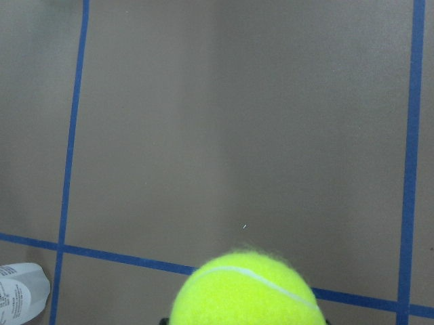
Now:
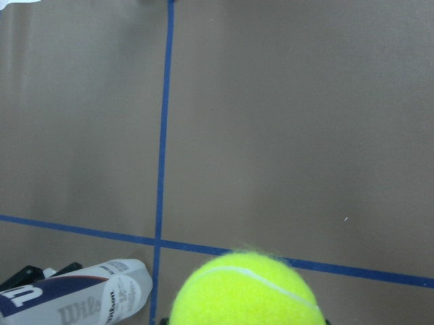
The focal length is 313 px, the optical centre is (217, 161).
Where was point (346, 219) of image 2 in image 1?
[244, 226]
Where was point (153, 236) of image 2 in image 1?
[56, 241]
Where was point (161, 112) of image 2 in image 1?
[71, 108]
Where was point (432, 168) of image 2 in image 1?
[327, 178]
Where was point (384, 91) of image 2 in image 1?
[287, 97]
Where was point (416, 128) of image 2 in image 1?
[314, 136]
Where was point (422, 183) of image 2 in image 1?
[317, 193]
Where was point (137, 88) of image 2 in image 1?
[48, 81]
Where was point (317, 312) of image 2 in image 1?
on the gripper
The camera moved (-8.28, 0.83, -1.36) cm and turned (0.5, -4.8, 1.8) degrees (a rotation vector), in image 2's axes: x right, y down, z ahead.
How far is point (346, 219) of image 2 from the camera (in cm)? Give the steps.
Match in image 1: (244, 226)
Lens distortion: small
Corrected for the turn = (244, 226) rotated by (-0.5, 4.8, -1.8) degrees = (273, 228)
Shift in x = 273 − 346 = -73 px
Pixels from centre = 273 − 217 = 56 px
Depth = (focal length × move right − pixels from centre × move ahead) / shift = (313 × (-8.28) − 56 × (-1.36)) / (-73) = (-2591.64 − (-76.16)) / (-73) = -2515.48 / (-73) = 34.5 cm
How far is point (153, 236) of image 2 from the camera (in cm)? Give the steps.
Match in image 1: (56, 241)
Lens distortion: small
Corrected for the turn = (56, 241) rotated by (-0.5, 4.8, -1.8) degrees = (90, 245)
Shift in x = 90 − 153 = -63 px
Pixels from centre = 90 − 217 = -127 px
Depth = (focal length × move right − pixels from centre × move ahead) / shift = (313 × (-8.28) − (-127) × (-1.36)) / (-63) = (-2591.64 − 172.72) / (-63) = -2764.36 / (-63) = 43.9 cm
